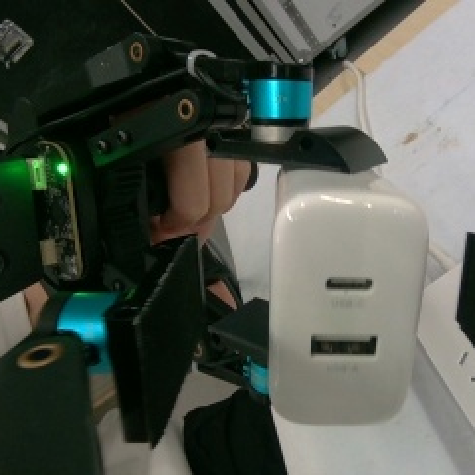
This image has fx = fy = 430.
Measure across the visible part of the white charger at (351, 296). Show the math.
Real span ~ 3.7 cm
Endpoints: (272, 294), (421, 299)
Span in the image = sqrt((421 - 272)**2 + (299 - 294)**2) = 149 px
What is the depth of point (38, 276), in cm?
15.0
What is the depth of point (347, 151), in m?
0.110
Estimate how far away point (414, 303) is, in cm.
10.7
